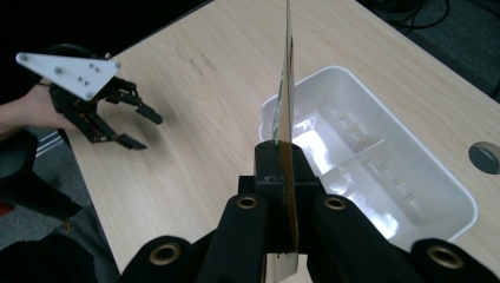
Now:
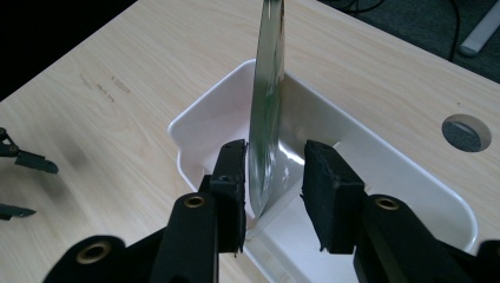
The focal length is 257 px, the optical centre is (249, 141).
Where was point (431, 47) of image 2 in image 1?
[478, 76]
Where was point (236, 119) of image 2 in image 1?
[303, 109]
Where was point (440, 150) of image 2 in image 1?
[463, 166]
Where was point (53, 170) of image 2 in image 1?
[158, 121]
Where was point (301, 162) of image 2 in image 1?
[347, 153]
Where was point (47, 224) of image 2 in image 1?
[144, 159]
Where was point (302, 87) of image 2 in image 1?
[367, 96]
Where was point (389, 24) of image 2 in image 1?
[441, 45]
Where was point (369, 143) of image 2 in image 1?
[410, 147]
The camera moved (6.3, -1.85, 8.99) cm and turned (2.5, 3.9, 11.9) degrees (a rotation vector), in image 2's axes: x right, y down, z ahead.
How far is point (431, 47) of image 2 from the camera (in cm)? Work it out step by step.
Match in image 1: (478, 76)
Lens distortion: small
Corrected for the turn = (478, 76) rotated by (-2.5, -3.9, -11.9) degrees = (430, 50)
Shift in y = 50 - 47 = 3 px, too small to triangulate
Depth ≈ 112.6 cm
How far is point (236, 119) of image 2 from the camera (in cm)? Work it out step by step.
Match in image 1: (303, 109)
Lens distortion: small
Corrected for the turn = (303, 109) rotated by (-2.5, -3.9, -11.9) degrees = (278, 112)
Shift in x = 278 - 236 = 42 px
Pixels from centre = 278 - 249 = 29 px
Depth = (focal length × move right - pixels from centre × move ahead) / shift = (257 × 6.3 - 29 × 8.99) / 42 = (1619.1 - 260.71) / 42 = 1358.39 / 42 = 32.3 cm
